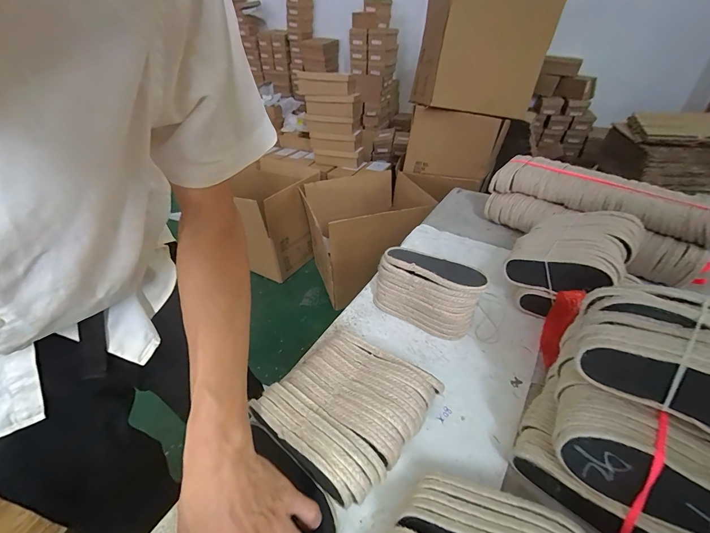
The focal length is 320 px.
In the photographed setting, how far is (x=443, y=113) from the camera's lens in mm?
1417

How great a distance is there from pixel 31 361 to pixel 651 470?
1.998ft

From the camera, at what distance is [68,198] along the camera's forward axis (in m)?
0.216

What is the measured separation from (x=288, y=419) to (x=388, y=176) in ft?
4.682

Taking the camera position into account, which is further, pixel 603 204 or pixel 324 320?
pixel 324 320

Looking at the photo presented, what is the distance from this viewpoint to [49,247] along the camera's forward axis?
0.753 ft

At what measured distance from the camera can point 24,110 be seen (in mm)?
186

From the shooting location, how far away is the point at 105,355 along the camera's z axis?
0.390m

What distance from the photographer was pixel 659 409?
27.7cm

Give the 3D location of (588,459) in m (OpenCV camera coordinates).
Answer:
(0.208, 0.172, 0.286)

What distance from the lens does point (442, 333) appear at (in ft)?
1.704

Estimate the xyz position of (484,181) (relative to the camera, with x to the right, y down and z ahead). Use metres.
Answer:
(0.598, -0.392, 1.483)

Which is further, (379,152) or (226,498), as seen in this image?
(379,152)

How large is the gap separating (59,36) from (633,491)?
1.720 feet

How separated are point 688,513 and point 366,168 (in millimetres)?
1588

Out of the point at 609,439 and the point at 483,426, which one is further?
the point at 483,426

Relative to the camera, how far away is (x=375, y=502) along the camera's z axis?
355mm

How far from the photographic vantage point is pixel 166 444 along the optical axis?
1.918ft

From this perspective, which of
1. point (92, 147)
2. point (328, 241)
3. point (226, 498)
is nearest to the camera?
point (92, 147)

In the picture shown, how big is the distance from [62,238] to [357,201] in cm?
138.3

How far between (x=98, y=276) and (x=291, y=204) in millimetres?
1368

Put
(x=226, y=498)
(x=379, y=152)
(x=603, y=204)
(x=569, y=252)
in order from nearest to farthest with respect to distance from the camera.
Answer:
1. (x=226, y=498)
2. (x=569, y=252)
3. (x=603, y=204)
4. (x=379, y=152)

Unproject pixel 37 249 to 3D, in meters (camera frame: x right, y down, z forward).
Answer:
(-0.220, -0.012, 0.222)
